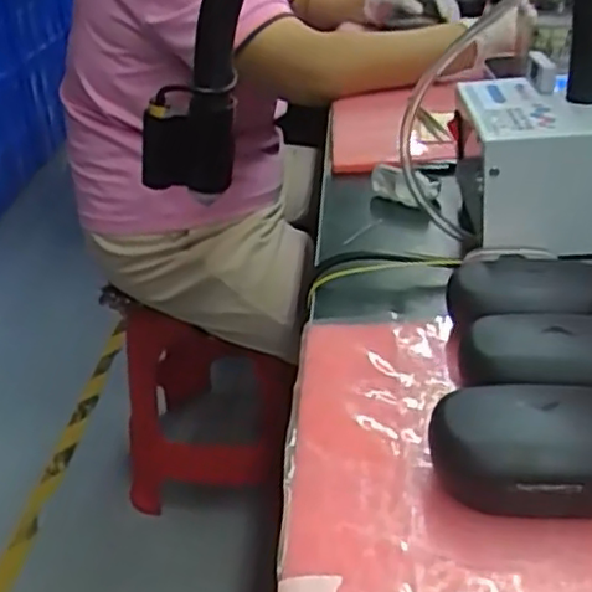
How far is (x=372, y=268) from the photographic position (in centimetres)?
52.8

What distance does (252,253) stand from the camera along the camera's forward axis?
1039 millimetres

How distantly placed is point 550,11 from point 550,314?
0.368 meters

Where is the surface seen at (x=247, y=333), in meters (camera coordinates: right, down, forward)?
(-0.065, 0.049, 1.079)

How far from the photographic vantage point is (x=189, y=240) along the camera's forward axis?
3.454 ft

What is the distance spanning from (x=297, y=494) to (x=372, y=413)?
0.060 m

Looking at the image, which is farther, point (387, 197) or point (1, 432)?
point (1, 432)

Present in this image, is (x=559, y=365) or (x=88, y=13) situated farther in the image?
(x=88, y=13)

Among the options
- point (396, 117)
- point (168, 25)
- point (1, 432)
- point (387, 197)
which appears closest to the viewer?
point (387, 197)

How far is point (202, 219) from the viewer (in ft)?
3.485

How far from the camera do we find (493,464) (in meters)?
0.325

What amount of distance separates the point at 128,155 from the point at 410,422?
2.395ft

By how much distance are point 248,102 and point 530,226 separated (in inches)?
20.93

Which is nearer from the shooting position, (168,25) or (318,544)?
(318,544)

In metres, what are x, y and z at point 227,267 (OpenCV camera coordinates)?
(-0.088, -0.037, 1.029)

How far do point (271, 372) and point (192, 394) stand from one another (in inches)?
11.17

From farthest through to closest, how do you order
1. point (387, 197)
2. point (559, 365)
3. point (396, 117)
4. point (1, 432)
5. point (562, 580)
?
point (1, 432) > point (396, 117) > point (387, 197) > point (559, 365) > point (562, 580)

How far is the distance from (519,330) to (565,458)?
8.4 cm

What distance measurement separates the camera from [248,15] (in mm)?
884

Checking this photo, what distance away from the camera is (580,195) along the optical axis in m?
0.488

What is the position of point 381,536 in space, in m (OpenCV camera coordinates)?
(0.034, 0.097, 0.333)

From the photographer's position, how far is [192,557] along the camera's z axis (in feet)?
4.136

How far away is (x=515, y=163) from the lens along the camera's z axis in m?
0.478
